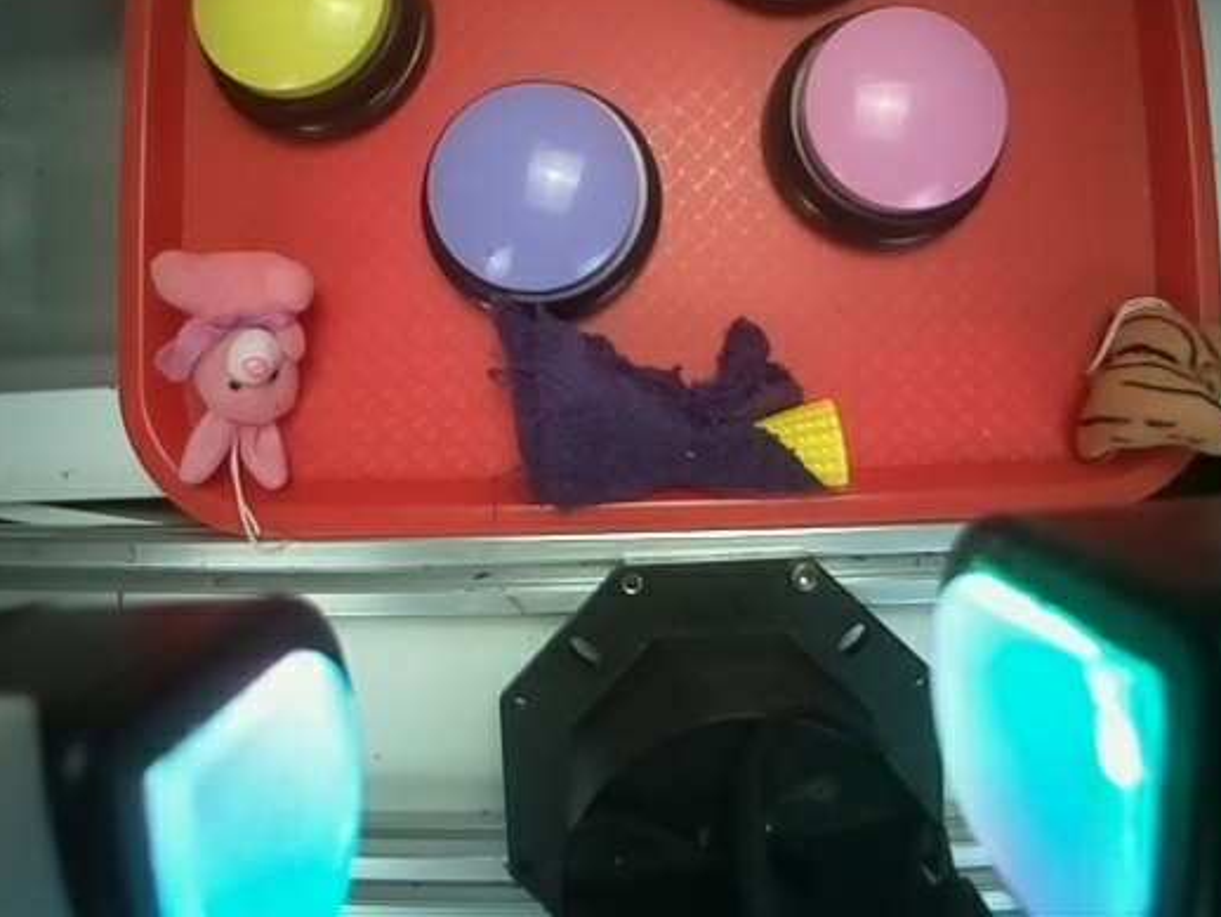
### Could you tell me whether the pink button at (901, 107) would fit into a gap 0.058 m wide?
nope

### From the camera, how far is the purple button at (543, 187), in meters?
0.258

